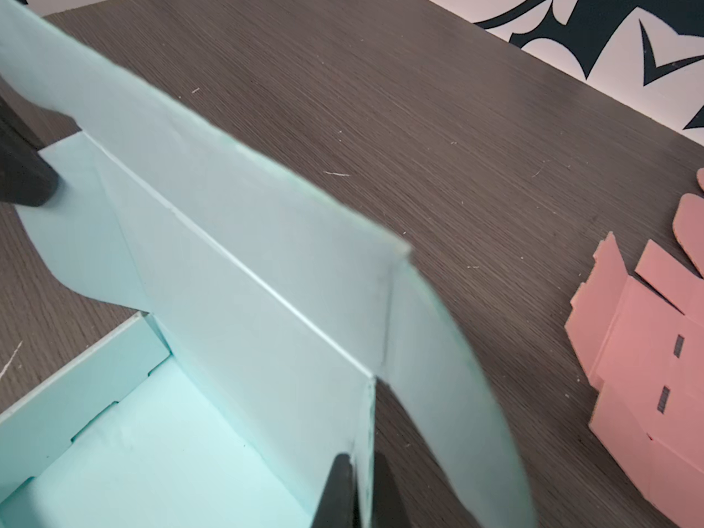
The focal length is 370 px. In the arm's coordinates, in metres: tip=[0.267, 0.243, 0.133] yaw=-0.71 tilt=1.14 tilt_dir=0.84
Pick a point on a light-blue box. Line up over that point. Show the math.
Light-blue box: pixel (150, 471)
Spot straight below the gripper: (356, 471)
Error right in the image ~ -0.104 m
Error up in the image ~ 0.021 m
Image right, in the arm's axes = (cos(yaw), sin(yaw)) = (cos(-0.71), sin(-0.71)) = (0.758, -0.652)
Image up, in the arm's axes = (-sin(yaw), cos(yaw)) = (0.652, 0.758)
Move = error right * image right + error up * image up = -0.104 * (0.758, -0.652) + 0.021 * (0.652, 0.758) = (-0.065, 0.084) m
Target = tip + move = (0.267, 0.243) + (-0.065, 0.084) = (0.202, 0.327) m
Distance to move = sqrt((-0.065)**2 + 0.084**2) = 0.106 m
Lined up before the move (within 0.02 m)? 0.106 >= 0.02, so no
